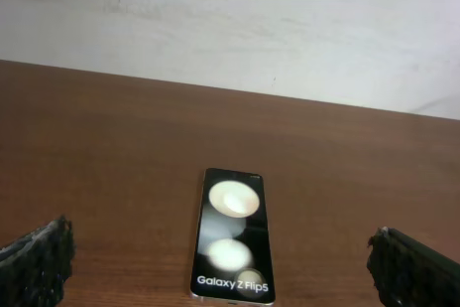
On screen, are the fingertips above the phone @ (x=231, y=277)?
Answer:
Yes
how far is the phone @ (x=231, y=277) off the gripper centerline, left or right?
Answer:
Right: 0.003 meters
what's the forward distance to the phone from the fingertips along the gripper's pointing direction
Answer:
Around 0.120 meters
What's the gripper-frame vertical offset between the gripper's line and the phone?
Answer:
Down: 0.163 meters
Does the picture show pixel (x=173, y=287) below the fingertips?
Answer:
Yes
